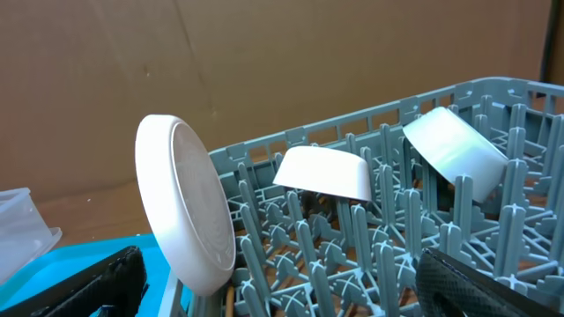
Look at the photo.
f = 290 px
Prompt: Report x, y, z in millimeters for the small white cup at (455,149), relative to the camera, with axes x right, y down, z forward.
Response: (172, -8, 278)

